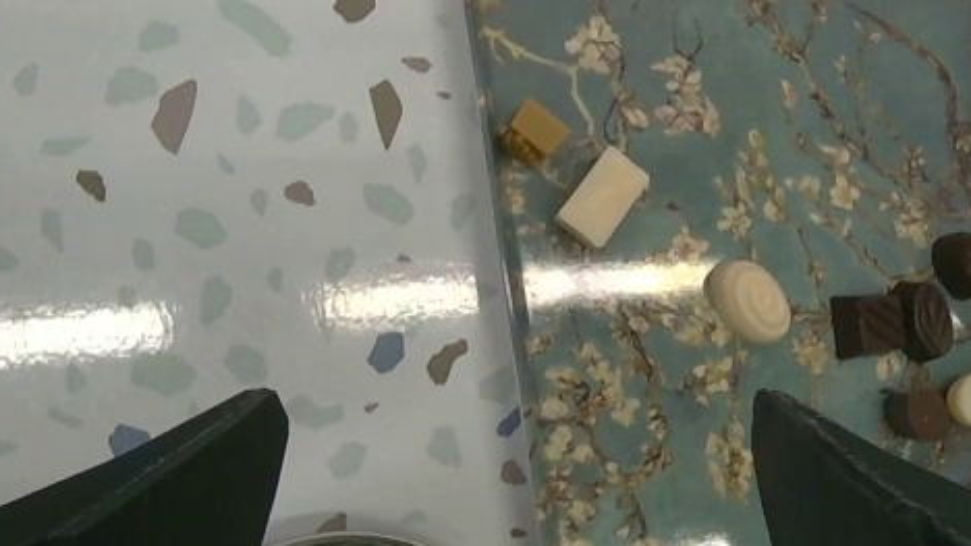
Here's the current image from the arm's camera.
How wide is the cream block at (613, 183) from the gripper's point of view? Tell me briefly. Somewhere near 2.1 cm.
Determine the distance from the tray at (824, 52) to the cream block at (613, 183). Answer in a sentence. The distance is about 13.6 cm.
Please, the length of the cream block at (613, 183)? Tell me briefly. 3.8 cm or so.
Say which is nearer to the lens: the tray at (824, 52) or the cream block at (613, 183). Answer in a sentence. The nearer one is the cream block.
